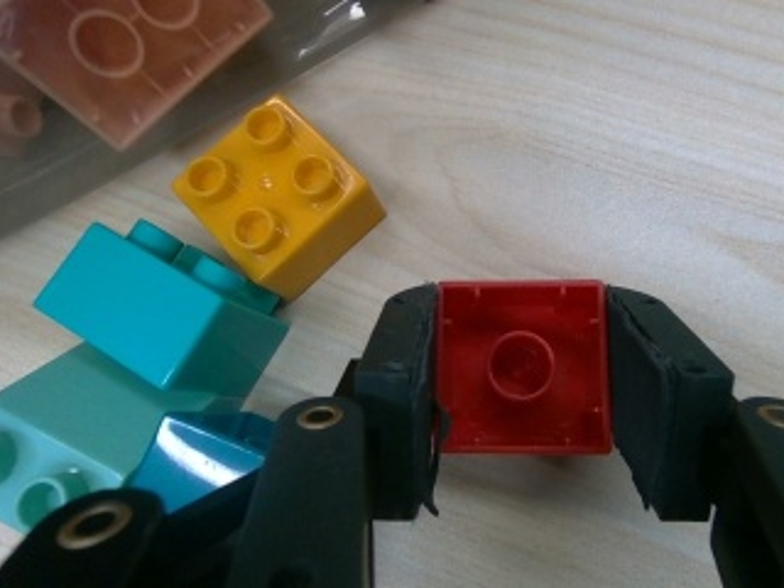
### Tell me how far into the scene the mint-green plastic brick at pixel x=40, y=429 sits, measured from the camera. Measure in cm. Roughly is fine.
Roughly 9 centimeters.

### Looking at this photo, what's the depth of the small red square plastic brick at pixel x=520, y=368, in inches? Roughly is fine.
Roughly 4 inches.

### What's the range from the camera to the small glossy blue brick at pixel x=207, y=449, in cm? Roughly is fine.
Roughly 9 centimeters.

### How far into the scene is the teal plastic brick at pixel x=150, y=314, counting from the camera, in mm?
Roughly 96 millimeters.

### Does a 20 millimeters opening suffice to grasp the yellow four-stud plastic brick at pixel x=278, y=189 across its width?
No.

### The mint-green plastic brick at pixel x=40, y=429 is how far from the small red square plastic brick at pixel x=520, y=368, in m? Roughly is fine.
Roughly 0.09 meters.

